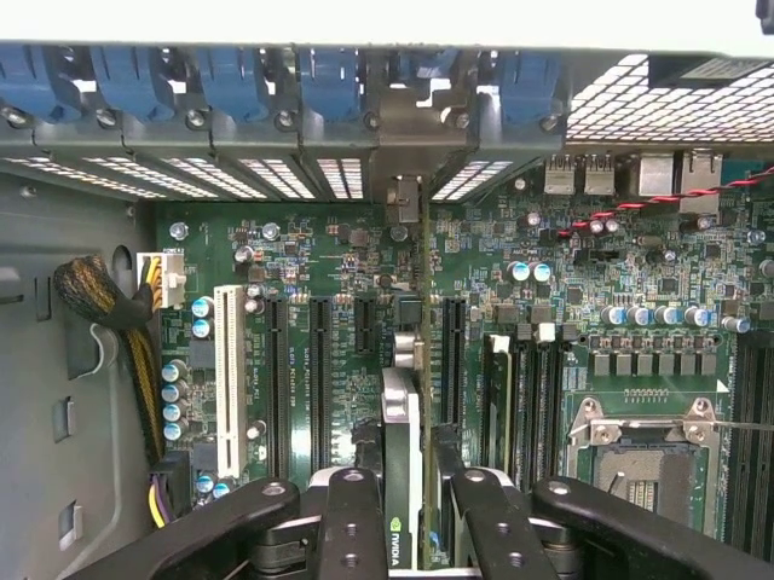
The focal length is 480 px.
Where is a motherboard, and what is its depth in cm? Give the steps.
Pixel: (587, 325)
Endpoints: (162, 327), (735, 364)
Size in the image = √((735 − 162)² + (364 − 327)²) = 574 px
Physical size ≈ 27.4 cm
Distance from the camera = focal length × physical size ÷ size in the image = 480 × 27.4 ÷ 574 = 22.9 cm
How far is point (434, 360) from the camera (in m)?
0.22
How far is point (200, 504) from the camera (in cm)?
21.8
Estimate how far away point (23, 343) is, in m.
0.14
